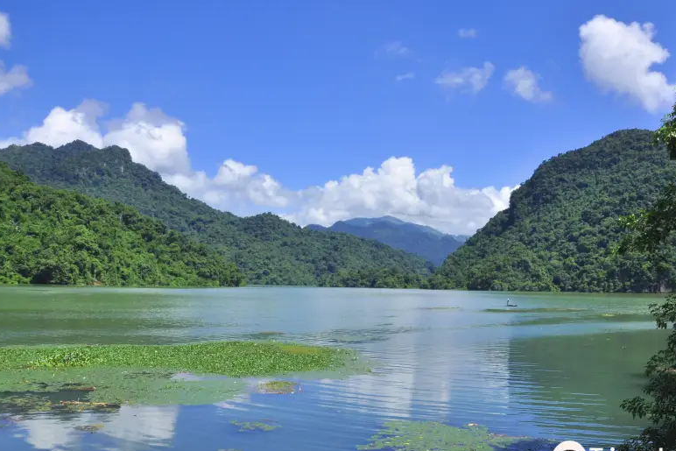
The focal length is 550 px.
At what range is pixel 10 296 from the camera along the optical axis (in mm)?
63939

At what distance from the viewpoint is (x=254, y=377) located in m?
20.5

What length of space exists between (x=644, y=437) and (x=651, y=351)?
24.5 metres

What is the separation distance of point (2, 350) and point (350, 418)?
1768cm

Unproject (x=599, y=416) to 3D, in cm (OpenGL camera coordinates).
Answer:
(760, -555, -1579)

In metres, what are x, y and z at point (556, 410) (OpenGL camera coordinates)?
(6.66, -5.63, -16.59)

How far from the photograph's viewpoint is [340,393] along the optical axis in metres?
17.9

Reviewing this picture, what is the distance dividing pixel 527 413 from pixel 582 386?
220 inches

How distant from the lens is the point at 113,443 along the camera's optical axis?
12.2 m

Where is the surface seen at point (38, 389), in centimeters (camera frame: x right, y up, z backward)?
(-915, -502, -1717)

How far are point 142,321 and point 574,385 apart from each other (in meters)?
32.4

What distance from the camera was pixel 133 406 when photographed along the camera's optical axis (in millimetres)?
15355

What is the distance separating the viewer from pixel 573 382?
21209 millimetres

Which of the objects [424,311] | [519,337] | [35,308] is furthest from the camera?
[424,311]

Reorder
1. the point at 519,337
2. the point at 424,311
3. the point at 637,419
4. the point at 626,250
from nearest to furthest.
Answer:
1. the point at 626,250
2. the point at 637,419
3. the point at 519,337
4. the point at 424,311

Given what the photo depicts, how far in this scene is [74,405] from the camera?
1527cm

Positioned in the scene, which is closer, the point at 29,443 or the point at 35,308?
the point at 29,443

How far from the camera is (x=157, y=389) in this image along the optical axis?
58.4ft

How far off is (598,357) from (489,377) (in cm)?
914

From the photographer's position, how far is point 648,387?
367 inches

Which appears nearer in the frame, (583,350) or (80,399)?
(80,399)

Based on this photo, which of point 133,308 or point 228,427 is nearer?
point 228,427

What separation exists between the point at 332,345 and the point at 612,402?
16.7 metres
